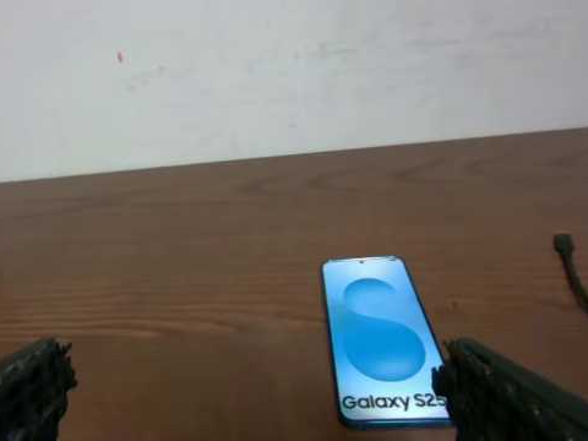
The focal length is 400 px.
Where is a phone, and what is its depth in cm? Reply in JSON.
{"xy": [386, 354], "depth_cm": 27.7}
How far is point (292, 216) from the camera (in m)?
0.46
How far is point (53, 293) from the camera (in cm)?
38.7
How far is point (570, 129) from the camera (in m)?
0.59
